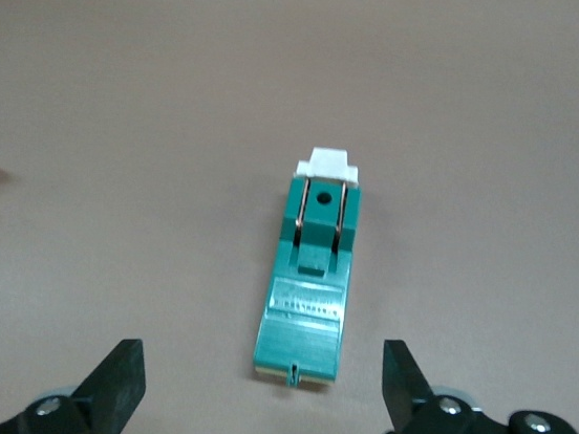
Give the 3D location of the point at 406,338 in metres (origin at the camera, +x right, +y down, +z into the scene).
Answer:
(0.068, 0.071, 0.236)

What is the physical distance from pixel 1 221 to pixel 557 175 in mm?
391

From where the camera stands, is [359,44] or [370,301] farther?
[359,44]

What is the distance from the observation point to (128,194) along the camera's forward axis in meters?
0.28

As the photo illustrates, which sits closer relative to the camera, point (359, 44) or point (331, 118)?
point (331, 118)

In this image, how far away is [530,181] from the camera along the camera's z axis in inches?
11.50

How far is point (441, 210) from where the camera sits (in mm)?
279

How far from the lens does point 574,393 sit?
22.1cm

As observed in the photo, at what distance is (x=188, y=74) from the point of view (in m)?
0.34

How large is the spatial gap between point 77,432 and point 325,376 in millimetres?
132

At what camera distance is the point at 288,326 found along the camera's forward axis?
8.25 inches

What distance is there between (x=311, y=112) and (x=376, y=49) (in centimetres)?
9.9

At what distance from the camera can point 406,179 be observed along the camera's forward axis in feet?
0.95

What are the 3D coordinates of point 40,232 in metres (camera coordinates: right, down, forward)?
(-0.162, 0.010, 0.265)

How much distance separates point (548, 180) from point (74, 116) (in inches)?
14.17

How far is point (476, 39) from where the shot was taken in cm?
37.1

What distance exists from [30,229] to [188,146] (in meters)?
0.12

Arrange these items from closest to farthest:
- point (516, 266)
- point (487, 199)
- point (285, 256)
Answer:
point (285, 256) < point (516, 266) < point (487, 199)

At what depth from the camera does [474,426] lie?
0.10 meters

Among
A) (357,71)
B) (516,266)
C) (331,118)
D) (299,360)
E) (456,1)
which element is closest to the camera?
(299,360)

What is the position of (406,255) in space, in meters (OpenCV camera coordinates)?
(0.076, 0.025, 0.262)

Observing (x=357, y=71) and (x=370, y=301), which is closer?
(x=370, y=301)

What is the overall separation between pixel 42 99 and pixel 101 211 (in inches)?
4.87
